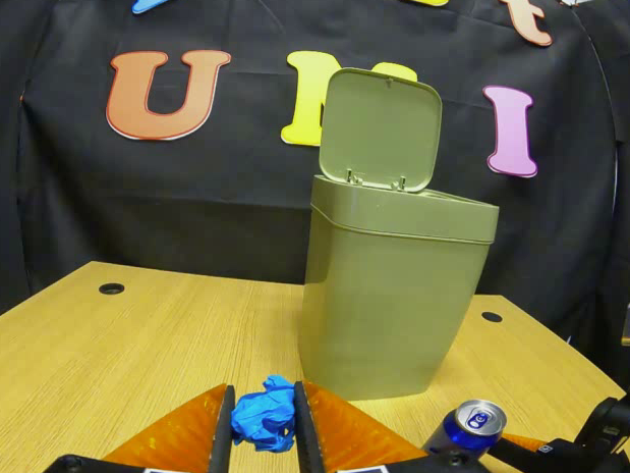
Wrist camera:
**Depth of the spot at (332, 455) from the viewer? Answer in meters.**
0.080

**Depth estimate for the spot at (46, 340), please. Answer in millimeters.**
327

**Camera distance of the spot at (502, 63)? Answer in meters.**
0.726

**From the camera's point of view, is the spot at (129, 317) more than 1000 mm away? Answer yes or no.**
no

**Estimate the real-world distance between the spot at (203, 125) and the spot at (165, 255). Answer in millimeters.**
364

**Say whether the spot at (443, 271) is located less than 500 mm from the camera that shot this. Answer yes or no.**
yes

